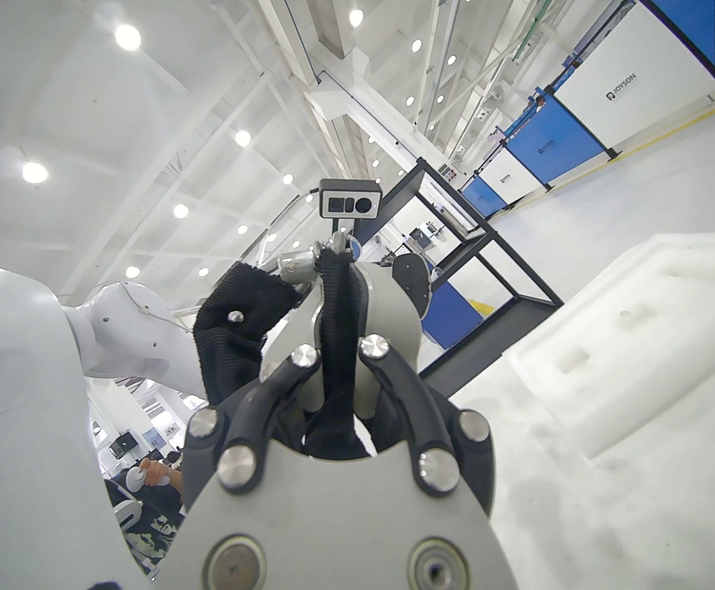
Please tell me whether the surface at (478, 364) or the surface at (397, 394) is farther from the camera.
The surface at (478, 364).

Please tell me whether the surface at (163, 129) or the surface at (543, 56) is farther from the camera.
The surface at (543, 56).

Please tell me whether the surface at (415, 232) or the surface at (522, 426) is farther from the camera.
The surface at (415, 232).

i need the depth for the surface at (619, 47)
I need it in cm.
216 centimeters.

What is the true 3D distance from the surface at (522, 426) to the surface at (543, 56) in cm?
670 centimeters.

